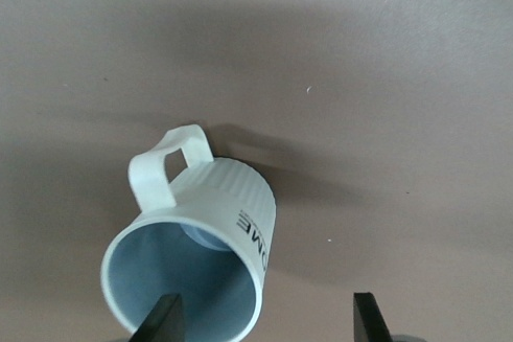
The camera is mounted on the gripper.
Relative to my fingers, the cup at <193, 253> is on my left.
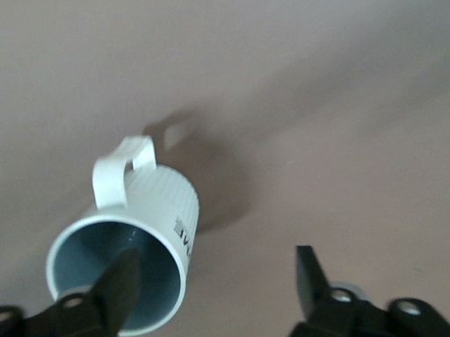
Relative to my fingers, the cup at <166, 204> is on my left.
